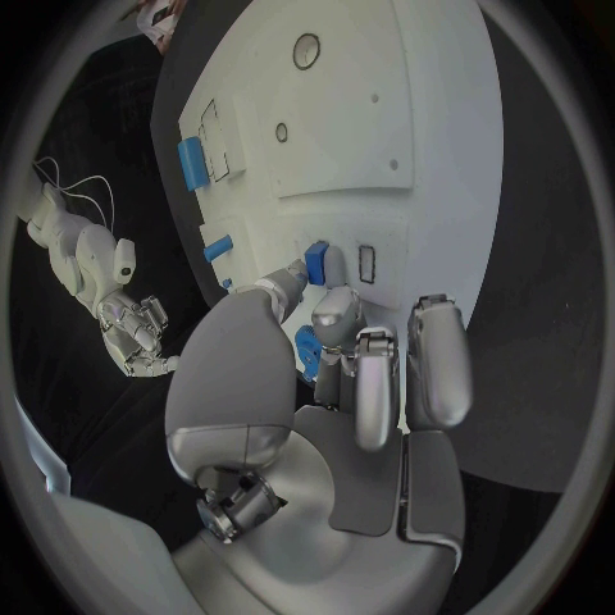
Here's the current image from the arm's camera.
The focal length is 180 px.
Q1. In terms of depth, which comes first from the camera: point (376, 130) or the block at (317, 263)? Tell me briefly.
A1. Looking at point (376, 130) and the block at (317, 263), the camera sits closer to point (376, 130).

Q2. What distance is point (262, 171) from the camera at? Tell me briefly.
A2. The estimated depth of point (262, 171) from the camera is 13.8 cm.

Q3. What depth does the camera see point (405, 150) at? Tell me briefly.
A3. The camera is separated from point (405, 150) by 7.2 cm.

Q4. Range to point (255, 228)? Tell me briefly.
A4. Point (255, 228) is at a depth of 18.5 cm.

